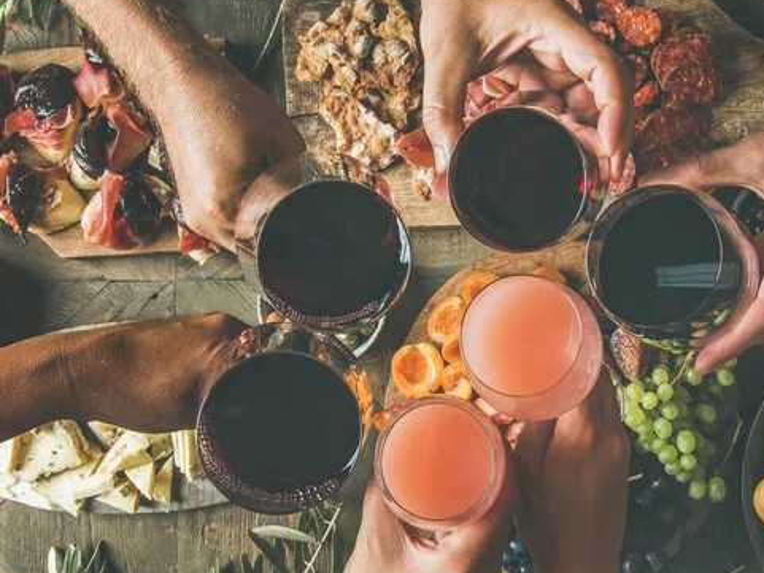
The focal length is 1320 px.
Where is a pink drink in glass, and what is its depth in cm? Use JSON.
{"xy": [531, 346], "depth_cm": 84.8}
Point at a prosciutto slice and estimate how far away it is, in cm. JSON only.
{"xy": [107, 216], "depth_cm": 98.6}
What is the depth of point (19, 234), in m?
1.003
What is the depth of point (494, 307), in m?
0.851
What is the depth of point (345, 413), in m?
0.796
